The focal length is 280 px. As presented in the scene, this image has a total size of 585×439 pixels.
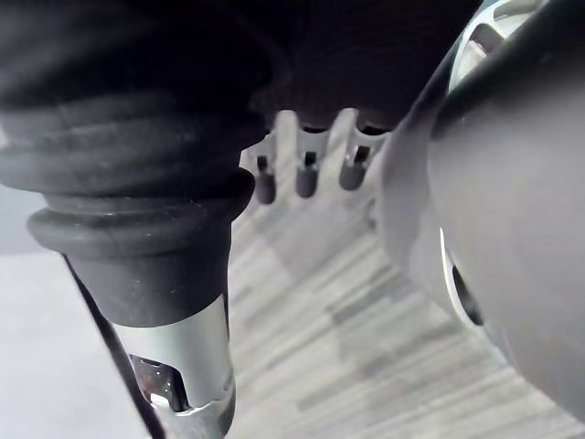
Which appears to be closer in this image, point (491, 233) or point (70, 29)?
point (70, 29)

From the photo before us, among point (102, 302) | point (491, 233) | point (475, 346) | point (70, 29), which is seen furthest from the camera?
point (475, 346)

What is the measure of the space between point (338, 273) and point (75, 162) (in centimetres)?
61.7

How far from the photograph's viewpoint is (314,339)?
0.67 metres

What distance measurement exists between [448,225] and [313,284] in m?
0.59

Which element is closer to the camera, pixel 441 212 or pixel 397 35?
pixel 397 35

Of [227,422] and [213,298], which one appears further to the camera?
[227,422]

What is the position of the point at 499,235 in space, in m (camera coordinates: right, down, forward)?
(0.066, 0.002, 0.084)

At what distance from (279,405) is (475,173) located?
824 millimetres

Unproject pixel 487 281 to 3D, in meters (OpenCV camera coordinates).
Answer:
(0.074, 0.019, 0.100)

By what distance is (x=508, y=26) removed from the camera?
8.8cm

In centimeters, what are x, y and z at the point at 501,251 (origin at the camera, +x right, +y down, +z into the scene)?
(7.0, 0.7, 8.9)

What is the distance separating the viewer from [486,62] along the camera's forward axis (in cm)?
6.4

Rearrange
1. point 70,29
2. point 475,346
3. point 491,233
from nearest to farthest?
1. point 70,29
2. point 491,233
3. point 475,346

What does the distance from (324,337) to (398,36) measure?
66.9 centimetres

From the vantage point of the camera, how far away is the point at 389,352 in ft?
1.93

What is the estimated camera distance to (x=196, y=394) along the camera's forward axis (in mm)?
79

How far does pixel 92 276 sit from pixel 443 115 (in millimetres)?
97

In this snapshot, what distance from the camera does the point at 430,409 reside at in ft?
1.82

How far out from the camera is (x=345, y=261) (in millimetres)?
622

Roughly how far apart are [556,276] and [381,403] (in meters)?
0.66

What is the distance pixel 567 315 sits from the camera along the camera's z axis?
76 millimetres

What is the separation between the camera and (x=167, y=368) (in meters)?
0.07
